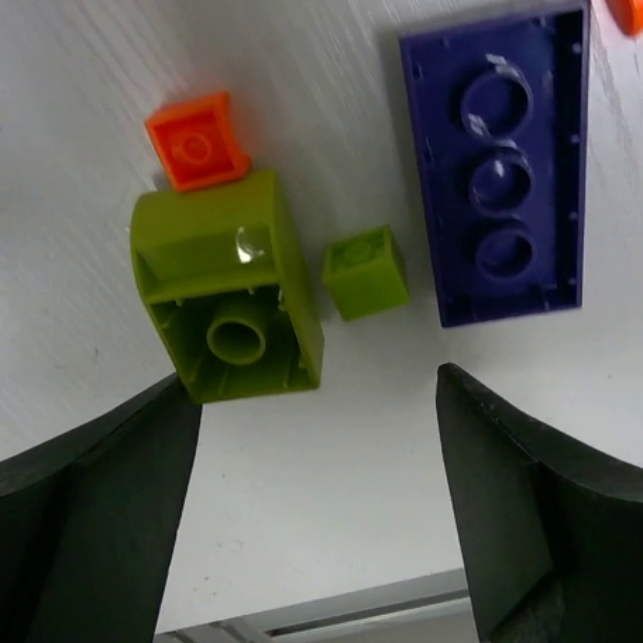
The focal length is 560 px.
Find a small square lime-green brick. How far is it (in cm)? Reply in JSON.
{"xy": [364, 272], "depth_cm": 12.3}
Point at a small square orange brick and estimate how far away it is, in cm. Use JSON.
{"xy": [196, 141], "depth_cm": 11.5}
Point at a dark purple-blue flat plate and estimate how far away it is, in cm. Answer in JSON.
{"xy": [497, 164], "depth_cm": 11.0}
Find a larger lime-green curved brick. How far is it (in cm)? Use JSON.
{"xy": [226, 291], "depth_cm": 12.3}
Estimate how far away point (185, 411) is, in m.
0.135
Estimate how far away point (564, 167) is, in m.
0.109
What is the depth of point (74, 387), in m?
0.166
